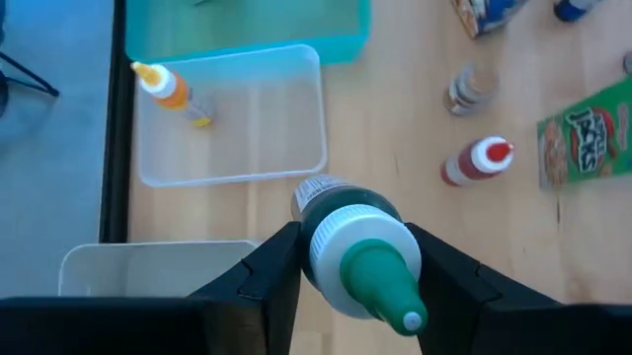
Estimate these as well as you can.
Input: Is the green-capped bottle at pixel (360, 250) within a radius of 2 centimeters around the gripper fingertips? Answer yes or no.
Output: No
